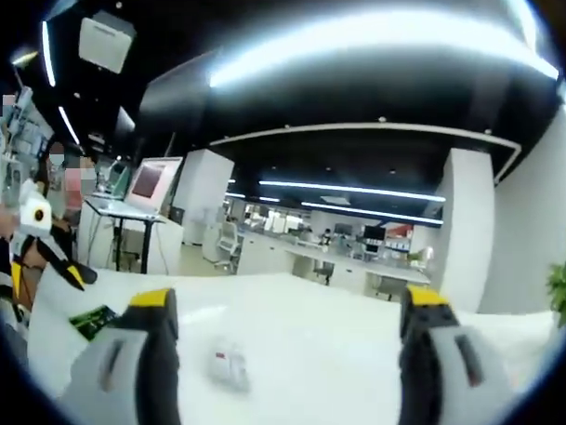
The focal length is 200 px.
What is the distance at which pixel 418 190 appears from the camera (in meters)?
3.67

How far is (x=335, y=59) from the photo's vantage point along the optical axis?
5.113ft

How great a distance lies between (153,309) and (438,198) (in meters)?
4.81

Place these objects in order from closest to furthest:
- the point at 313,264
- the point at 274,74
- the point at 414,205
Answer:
the point at 274,74
the point at 313,264
the point at 414,205

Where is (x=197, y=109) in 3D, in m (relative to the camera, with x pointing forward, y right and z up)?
(0.539, -0.286, 0.340)

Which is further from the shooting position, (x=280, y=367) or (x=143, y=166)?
(x=143, y=166)

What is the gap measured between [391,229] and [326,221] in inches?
72.06

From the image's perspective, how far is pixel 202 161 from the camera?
14.673ft

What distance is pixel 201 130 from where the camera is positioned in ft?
13.19

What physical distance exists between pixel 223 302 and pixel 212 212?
4.22 m

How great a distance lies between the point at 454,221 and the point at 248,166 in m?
4.99

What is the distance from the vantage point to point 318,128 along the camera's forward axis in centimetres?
285.2

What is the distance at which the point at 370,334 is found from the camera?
1.460 feet

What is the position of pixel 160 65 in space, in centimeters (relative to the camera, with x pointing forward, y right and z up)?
(173.4, -174.2, 203.3)

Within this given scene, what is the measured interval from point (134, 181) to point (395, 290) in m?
3.41

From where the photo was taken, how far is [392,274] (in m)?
1.94

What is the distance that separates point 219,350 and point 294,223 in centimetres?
482.9

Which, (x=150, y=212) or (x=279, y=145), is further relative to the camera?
(x=279, y=145)

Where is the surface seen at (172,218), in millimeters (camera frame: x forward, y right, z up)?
(4321, -2753, -156)

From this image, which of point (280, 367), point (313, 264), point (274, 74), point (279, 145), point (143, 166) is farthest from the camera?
point (279, 145)

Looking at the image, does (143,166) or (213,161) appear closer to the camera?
(143,166)

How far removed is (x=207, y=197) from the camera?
462.8 cm

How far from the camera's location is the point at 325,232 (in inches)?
197.90
